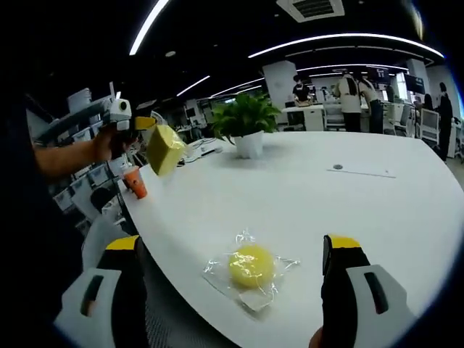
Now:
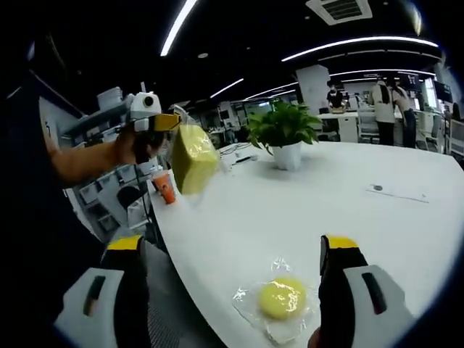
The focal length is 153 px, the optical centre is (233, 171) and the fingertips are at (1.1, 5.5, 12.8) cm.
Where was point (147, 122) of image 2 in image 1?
[128, 122]
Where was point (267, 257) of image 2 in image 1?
[234, 231]
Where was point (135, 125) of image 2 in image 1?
[117, 125]
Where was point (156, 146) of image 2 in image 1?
[130, 143]
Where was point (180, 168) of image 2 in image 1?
[157, 157]
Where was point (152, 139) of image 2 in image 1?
[130, 136]
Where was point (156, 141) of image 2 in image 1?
[131, 138]
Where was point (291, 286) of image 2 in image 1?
[257, 255]
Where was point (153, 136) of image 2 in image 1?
[131, 134]
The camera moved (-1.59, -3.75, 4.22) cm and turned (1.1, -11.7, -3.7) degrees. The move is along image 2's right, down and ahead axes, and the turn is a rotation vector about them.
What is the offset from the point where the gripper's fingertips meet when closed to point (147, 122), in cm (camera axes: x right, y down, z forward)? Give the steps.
Same point in image 1: (128, 122)
Lens distortion: too large to triangulate
Depth: about 22.2 cm
Right of the camera: about -14.6 cm
Down from the camera: about -8.4 cm
From the fingertips = (right, down, depth) - fingertips = (-14.6, -8.4, 22.2) - (1.1, 5.5, 12.8) = (-15.7, -13.9, 9.4) cm
Would the fingertips close on that exact spot? no
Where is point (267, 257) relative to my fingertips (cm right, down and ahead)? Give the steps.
Same point in image 1: (234, 231)
Lens distortion: too large to triangulate
Depth: about 30.3 cm
Right of the camera: about 8.0 cm
Down from the camera: about 19.6 cm
From the fingertips = (right, down, depth) - fingertips = (8.0, 19.6, 30.3) - (1.1, 5.5, 12.8) = (6.9, 14.1, 17.5) cm
Would the fingertips close on that exact spot? no
